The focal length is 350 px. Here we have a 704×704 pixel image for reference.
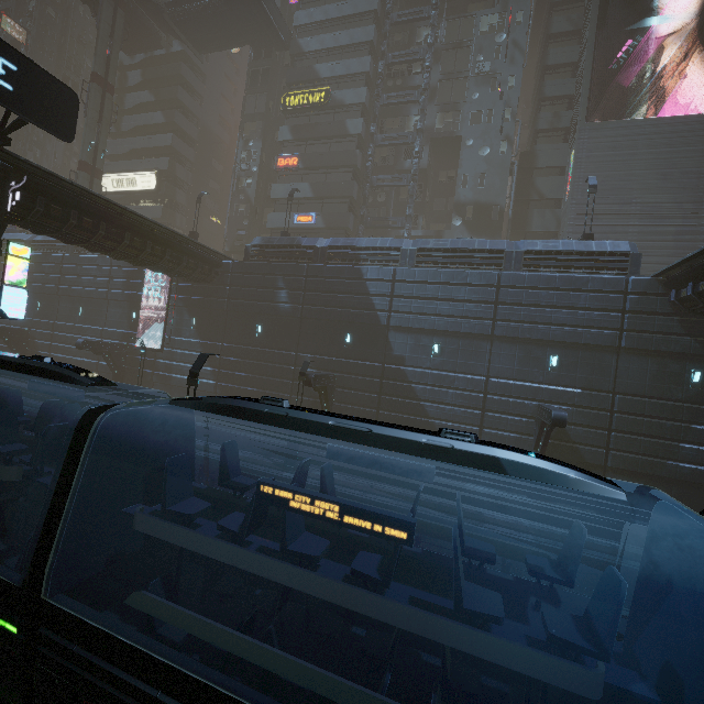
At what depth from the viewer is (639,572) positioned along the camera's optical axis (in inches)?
191

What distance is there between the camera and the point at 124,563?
6.21m

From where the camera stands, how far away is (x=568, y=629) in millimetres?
3580

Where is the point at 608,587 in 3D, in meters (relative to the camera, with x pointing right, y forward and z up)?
(2.59, 3.54, -2.37)

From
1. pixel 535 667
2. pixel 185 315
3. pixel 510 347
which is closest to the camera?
pixel 535 667

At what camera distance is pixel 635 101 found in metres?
44.0

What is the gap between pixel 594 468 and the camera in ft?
58.8

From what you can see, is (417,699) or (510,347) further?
(510,347)

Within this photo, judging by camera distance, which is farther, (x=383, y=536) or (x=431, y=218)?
(x=431, y=218)

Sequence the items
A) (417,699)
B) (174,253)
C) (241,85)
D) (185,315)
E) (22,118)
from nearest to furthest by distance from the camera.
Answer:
(417,699)
(22,118)
(174,253)
(185,315)
(241,85)

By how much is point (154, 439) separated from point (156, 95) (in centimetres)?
5534

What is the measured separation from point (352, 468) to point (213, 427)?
11.1 meters

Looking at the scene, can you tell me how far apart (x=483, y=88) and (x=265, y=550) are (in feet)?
136

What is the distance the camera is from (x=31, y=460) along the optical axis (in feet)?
19.6

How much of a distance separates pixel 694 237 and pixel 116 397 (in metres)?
45.6

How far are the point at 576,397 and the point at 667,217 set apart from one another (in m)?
19.4

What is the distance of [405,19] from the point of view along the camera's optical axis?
33562mm

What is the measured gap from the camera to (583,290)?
1841 cm

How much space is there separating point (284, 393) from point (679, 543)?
2135cm

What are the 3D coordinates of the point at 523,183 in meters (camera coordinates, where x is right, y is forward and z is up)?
(15.87, 32.66, 15.66)

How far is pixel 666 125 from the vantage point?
26.9m

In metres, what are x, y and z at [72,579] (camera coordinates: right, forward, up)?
(-4.15, 5.22, -3.37)

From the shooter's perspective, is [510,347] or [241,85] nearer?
[510,347]
